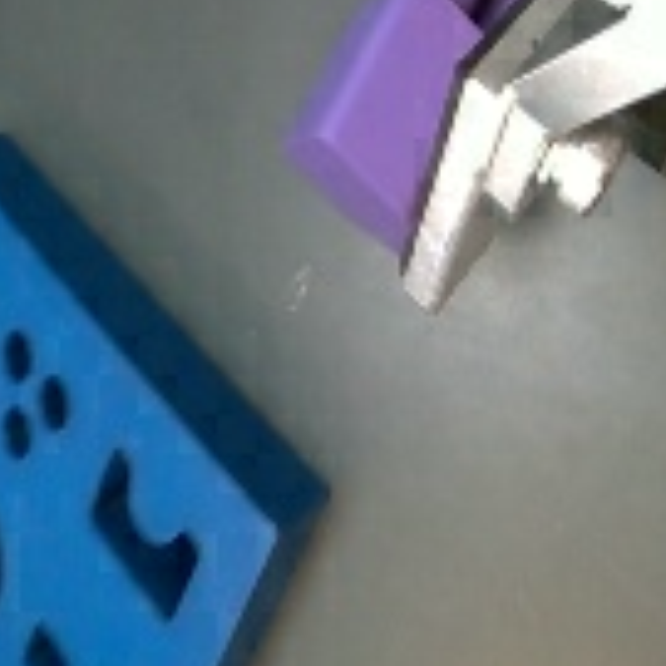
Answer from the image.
**Question:** Could you figure out which of the point at (545, 106) and the point at (525, 259) is farther away?
**Answer:** The point at (525, 259)

**Question:** Distance of the point at (372, 298) from the lens? Round it.
**Answer:** 13 inches

**Question:** Where along the depth axis is the point at (471, 106), counting from the camera? Round it.
**Answer:** 4 inches

